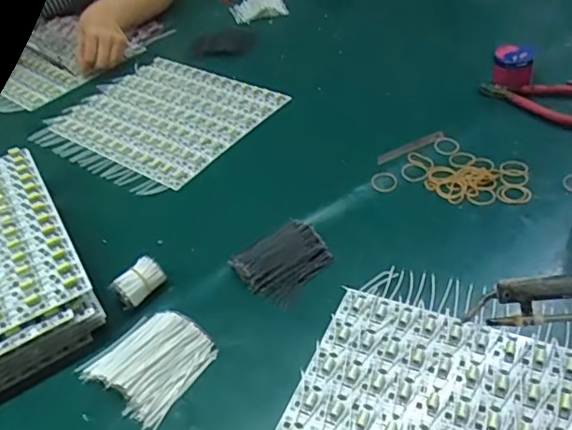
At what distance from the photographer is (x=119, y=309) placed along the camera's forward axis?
543 millimetres

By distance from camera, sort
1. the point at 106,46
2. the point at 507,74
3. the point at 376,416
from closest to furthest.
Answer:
the point at 376,416
the point at 507,74
the point at 106,46

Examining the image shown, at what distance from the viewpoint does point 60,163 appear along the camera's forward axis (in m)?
0.730

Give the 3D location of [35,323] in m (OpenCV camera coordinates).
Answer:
(-0.222, 0.097, 0.480)

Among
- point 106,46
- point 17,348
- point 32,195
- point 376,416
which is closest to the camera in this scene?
point 376,416

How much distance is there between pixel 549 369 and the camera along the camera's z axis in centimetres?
42.8

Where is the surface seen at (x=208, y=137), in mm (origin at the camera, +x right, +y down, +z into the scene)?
(-107, -106, 743)

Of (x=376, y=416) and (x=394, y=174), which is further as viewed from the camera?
(x=394, y=174)

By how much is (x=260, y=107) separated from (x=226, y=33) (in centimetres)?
25.6

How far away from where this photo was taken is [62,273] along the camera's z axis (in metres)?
0.512

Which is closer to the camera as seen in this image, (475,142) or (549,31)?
(475,142)

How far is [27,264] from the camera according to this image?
1.722 feet

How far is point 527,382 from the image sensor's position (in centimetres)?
42.4

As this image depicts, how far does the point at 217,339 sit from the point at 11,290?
198 mm

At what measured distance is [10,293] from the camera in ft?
1.640

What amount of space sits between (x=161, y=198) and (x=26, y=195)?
5.99 inches

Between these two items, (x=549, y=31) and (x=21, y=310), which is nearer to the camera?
(x=21, y=310)

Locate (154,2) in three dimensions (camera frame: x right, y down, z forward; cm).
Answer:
(-24.5, -39.5, 100.3)

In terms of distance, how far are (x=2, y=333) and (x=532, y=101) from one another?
0.656 metres

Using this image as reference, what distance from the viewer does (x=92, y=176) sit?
0.703 m

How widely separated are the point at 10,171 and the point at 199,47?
1.380ft

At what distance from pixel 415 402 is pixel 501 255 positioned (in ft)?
0.626

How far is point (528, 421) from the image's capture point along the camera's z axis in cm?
40.1
